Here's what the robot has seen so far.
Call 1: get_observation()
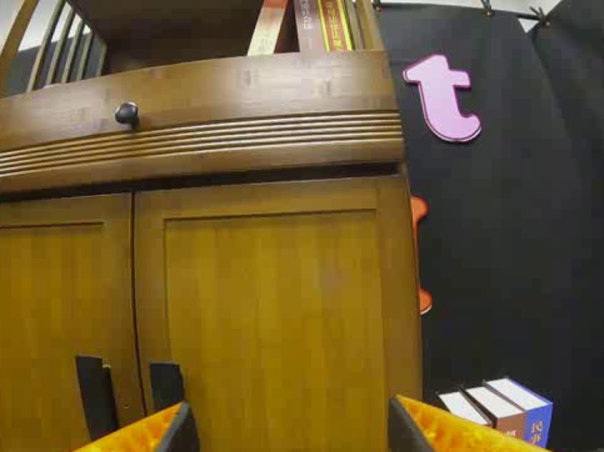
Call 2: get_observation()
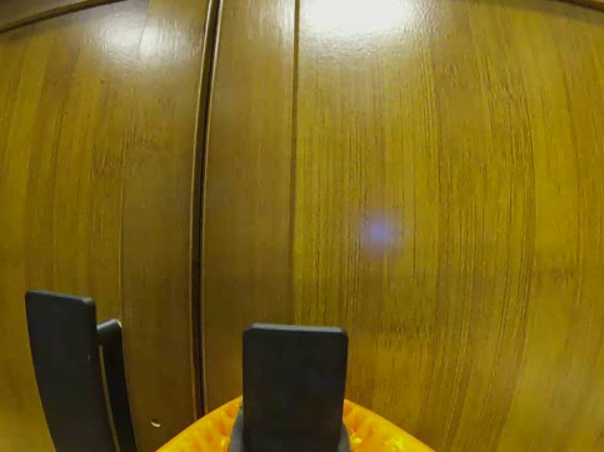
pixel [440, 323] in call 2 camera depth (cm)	14.2
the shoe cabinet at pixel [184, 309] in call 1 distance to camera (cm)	38.2
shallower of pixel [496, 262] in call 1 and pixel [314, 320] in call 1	pixel [314, 320] in call 1
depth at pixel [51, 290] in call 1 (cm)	38.4
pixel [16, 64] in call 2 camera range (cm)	15.9
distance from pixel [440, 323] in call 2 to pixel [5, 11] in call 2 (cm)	30.0
